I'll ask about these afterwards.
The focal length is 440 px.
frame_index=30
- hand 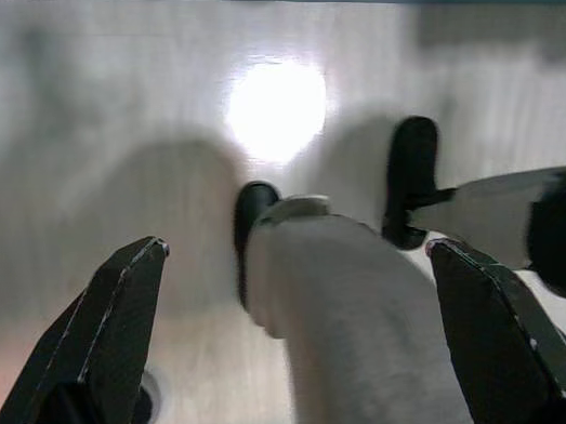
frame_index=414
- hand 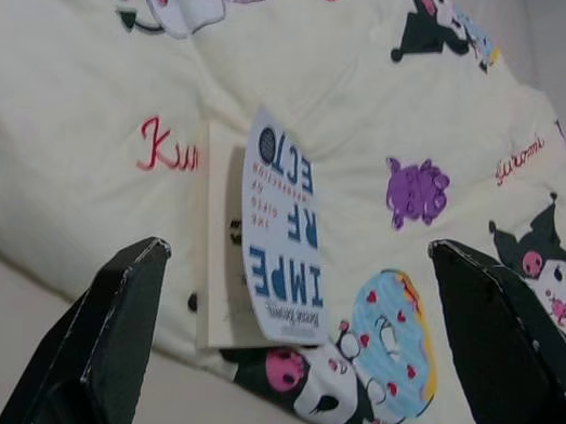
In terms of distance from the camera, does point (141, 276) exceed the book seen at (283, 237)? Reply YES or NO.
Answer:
NO
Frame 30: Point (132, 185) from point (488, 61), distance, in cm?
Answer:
approx 50.5 centimeters
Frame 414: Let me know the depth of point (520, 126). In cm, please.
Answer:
That's 73.9 centimeters.
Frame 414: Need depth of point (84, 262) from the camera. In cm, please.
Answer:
Maybe 31.3 centimeters.
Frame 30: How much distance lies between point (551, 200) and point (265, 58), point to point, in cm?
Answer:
Around 35.8 centimeters.
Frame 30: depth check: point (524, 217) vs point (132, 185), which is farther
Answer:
I think point (132, 185).
